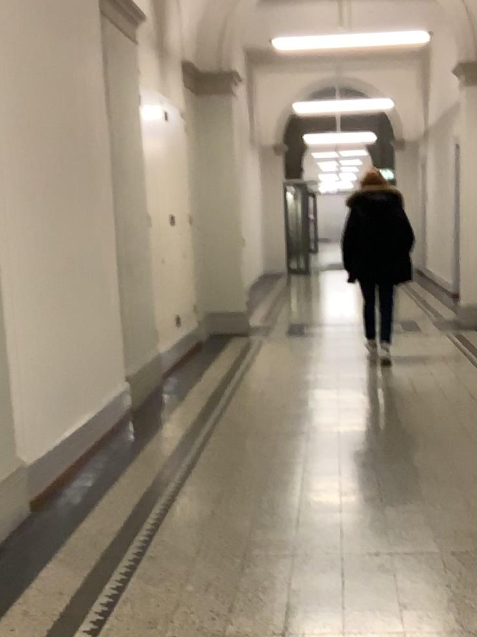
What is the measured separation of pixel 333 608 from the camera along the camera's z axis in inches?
140

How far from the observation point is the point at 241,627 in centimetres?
344

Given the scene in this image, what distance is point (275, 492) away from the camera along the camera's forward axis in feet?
16.2

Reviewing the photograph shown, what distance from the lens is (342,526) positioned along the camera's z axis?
4.42m

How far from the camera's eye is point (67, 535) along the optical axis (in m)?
4.46

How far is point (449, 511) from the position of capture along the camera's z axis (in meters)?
4.54

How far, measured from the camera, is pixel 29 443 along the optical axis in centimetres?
504

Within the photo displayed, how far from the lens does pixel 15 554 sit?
4251 mm
